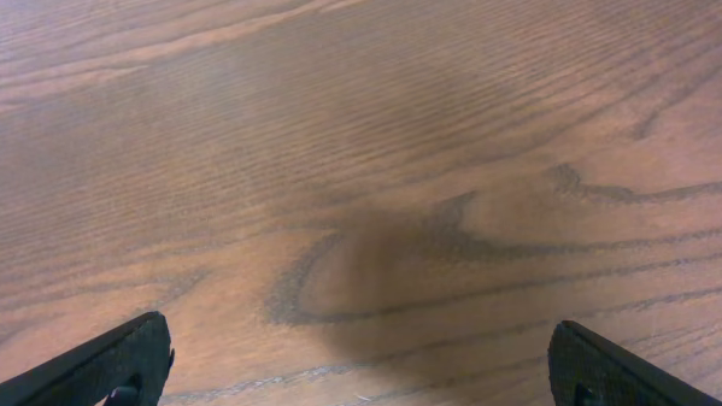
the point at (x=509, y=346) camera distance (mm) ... 186
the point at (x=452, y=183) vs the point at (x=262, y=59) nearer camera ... point at (x=452, y=183)
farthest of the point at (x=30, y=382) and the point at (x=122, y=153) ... point at (x=122, y=153)
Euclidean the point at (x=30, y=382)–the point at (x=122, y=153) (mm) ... 236
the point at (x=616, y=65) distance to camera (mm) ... 244
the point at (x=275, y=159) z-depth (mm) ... 246
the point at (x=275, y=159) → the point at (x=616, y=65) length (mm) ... 221
